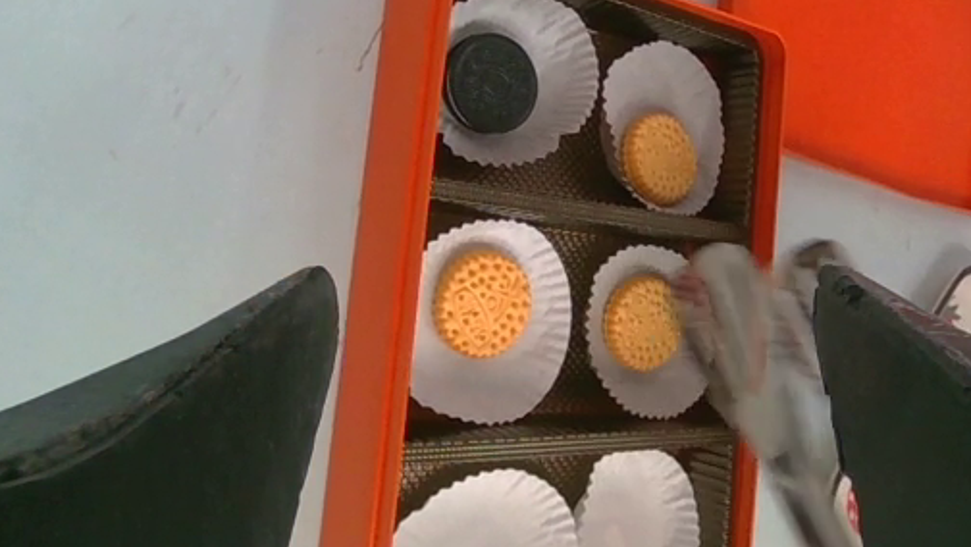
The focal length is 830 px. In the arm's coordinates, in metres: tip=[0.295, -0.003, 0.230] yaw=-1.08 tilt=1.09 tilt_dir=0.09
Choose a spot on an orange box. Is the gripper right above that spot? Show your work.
Orange box: at (426, 189)
Spot straight below the gripper: (245, 263)
Gap right in the image ≈ 0.050 m
Gap up in the image ≈ 0.028 m
Image right, in the arm's axes = (cos(yaw), sin(yaw)) = (cos(-1.08), sin(-1.08)) = (0.471, -0.882)
Image up, in the arm's axes = (-sin(yaw), cos(yaw)) = (0.882, 0.471)
Move = gap right × image right + gap up × image up = 0.050 × (0.471, -0.882) + 0.028 × (0.882, 0.471) = (0.048, -0.031) m
New position = tip + move = (0.295, -0.003) + (0.048, -0.031) = (0.343, -0.034) m
Distance to move = √(0.048² + (-0.031)²) = 0.057 m
Lined up (within 0.02 m)? 0.057 ≥ 0.02, so no
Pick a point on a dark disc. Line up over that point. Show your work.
Dark disc: at (490, 83)
Spot straight below the gripper: (245, 263)
Gap right in the image ≈ 0.101 m
Gap up in the image ≈ 0.080 m
Image right, in the arm's axes = (cos(yaw), sin(yaw)) = (cos(-1.08), sin(-1.08)) = (0.471, -0.882)
Image up, in the arm's axes = (-sin(yaw), cos(yaw)) = (0.882, 0.471)
Move = gap right × image right + gap up × image up = 0.101 × (0.471, -0.882) + 0.080 × (0.882, 0.471) = (0.118, -0.051) m
New position = tip + move = (0.295, -0.003) + (0.118, -0.051) = (0.413, -0.054) m
Distance to move = √(0.118² + (-0.051)²) = 0.129 m
Lined up to begin with (within 0.02 m)? 0.129 ≥ 0.02, so no
